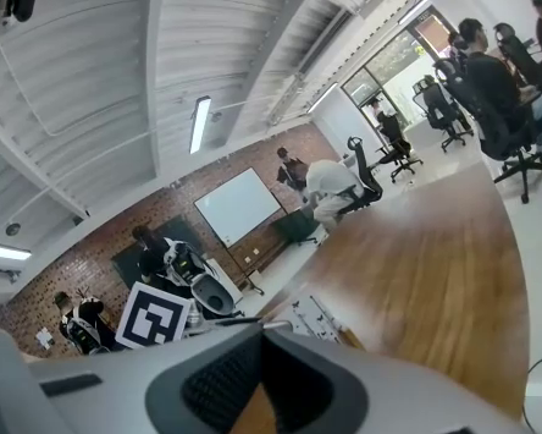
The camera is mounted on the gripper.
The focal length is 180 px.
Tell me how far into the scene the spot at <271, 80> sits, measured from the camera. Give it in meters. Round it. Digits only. 3.5
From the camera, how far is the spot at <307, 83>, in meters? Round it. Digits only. 3.7
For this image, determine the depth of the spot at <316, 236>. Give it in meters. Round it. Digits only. 3.5
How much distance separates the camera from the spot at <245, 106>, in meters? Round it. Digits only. 3.4
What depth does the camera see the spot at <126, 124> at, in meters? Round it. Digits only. 2.0
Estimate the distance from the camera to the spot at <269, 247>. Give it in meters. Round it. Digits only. 3.8
